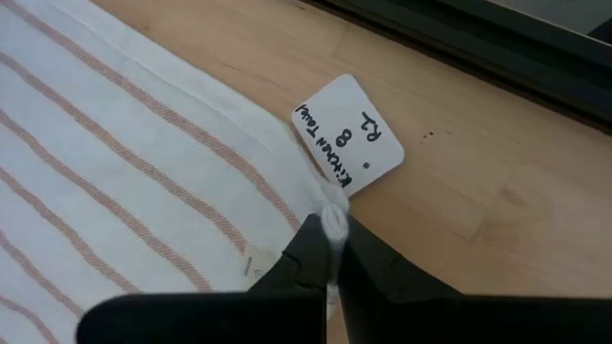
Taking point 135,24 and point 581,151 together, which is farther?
point 135,24

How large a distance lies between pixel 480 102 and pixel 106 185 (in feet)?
0.65

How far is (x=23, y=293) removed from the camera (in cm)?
19.1

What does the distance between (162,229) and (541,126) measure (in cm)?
18.5

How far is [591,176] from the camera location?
12.5 cm

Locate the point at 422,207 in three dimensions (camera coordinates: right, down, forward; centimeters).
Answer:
(5.2, 1.6, 14.1)

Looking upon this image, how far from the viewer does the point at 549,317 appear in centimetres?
3.5

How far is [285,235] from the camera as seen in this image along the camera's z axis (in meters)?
0.15

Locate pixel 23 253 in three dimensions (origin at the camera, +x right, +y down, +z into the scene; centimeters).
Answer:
(-17.4, 5.1, 19.0)

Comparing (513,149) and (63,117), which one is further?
(63,117)

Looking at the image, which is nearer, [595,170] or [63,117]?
[595,170]

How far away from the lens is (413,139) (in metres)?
0.14

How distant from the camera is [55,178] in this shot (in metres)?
0.19

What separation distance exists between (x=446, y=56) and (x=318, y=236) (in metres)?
0.10

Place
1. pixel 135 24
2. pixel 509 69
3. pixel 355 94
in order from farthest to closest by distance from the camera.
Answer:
pixel 135 24
pixel 355 94
pixel 509 69

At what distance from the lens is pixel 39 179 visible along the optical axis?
190 mm

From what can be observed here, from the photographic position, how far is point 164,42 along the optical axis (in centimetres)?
17.2

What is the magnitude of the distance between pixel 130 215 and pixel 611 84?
22.3 cm

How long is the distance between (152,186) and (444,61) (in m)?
0.16

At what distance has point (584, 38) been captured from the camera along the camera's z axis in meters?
0.11

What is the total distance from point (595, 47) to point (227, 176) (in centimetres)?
15.7

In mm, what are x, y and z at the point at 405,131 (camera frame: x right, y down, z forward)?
(45, -18, 142)

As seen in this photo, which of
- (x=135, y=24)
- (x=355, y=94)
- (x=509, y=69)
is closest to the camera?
(x=509, y=69)
